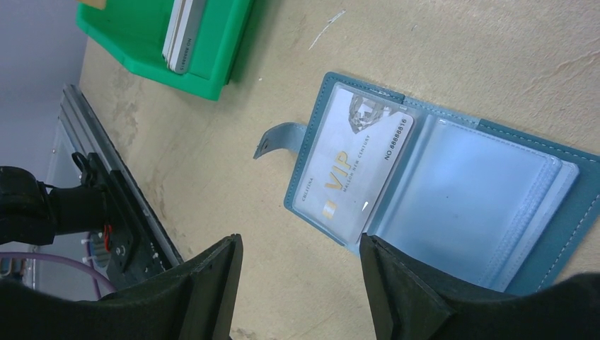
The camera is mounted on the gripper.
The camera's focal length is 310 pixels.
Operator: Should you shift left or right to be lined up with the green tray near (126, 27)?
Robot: left
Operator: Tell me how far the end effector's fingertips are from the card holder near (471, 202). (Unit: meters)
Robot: 0.085 m
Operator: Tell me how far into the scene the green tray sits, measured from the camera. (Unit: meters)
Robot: 0.306 m
